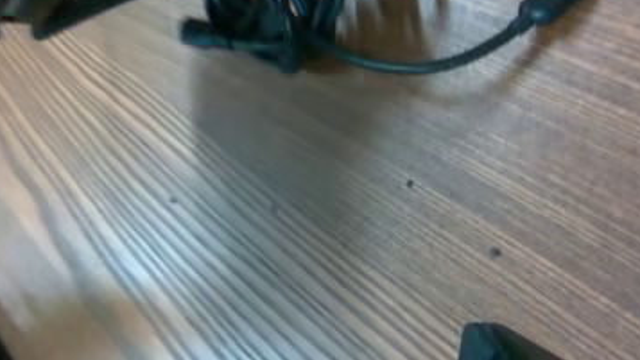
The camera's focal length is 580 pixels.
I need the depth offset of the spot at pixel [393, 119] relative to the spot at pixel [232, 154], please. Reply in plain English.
Something like -4 centimetres.

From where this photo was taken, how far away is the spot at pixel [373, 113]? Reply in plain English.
The camera is 29 centimetres from the spot at pixel [373, 113].

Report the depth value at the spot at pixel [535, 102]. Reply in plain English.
Looks like 26 centimetres.

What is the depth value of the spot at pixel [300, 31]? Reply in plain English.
I'd say 28 centimetres.

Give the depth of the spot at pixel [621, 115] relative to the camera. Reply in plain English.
24 centimetres from the camera.

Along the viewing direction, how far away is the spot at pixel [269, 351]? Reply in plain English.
Around 31 centimetres.

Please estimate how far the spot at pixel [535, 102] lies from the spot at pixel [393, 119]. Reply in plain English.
About 6 centimetres.

